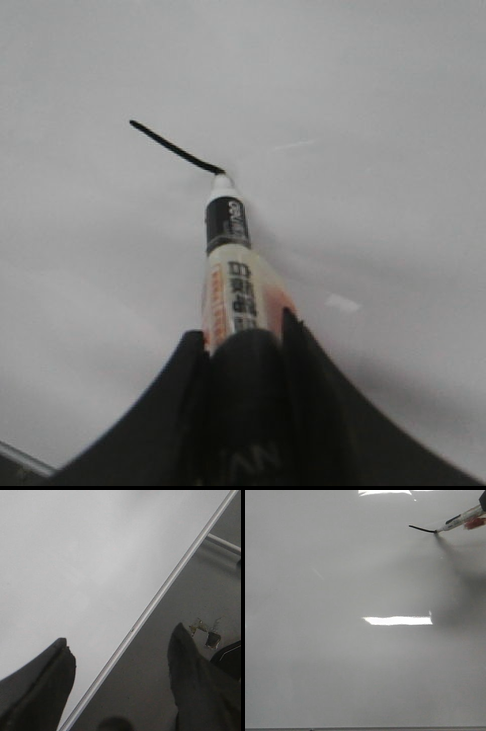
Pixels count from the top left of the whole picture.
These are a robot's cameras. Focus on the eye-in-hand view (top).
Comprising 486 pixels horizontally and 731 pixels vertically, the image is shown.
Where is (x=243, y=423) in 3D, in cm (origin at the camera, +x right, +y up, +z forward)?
(0.0, -3.2, 8.9)

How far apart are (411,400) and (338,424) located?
0.500 feet

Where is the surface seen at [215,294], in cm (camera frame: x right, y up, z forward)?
(-0.7, -1.5, 13.8)

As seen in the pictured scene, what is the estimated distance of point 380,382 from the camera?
0.22 m

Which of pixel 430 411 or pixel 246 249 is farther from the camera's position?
pixel 430 411

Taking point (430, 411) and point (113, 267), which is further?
point (113, 267)

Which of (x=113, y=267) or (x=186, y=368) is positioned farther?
(x=113, y=267)

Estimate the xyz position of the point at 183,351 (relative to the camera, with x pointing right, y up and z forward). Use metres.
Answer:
(-0.012, -0.022, 0.103)

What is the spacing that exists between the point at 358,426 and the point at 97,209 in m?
0.20

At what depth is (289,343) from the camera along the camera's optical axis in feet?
0.34

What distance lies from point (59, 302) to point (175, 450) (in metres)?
0.22

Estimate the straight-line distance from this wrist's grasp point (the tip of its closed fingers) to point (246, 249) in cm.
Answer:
5.3

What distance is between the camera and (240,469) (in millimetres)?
86

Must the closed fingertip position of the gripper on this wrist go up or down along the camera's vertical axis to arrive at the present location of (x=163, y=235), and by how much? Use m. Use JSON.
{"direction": "up", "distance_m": 0.033}

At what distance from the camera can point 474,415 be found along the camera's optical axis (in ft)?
0.68

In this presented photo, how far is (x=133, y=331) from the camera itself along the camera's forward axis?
0.26 m

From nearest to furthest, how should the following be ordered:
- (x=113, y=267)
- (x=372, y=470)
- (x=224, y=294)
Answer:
1. (x=372, y=470)
2. (x=224, y=294)
3. (x=113, y=267)

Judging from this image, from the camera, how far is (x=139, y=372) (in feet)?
0.88

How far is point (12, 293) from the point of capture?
0.964 feet

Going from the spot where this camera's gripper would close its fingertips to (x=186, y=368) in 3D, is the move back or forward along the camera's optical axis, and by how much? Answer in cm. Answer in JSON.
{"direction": "back", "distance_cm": 2.3}

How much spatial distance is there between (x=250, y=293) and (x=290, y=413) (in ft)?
0.20

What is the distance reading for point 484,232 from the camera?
195 millimetres

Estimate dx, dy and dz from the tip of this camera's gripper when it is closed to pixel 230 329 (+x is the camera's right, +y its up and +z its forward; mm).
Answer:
(-5, 8, 6)

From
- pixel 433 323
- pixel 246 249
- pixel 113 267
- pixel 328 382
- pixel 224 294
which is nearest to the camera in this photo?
pixel 328 382

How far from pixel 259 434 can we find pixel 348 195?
0.14 meters

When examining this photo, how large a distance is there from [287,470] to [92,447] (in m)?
0.03

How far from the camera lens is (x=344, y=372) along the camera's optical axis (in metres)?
0.22
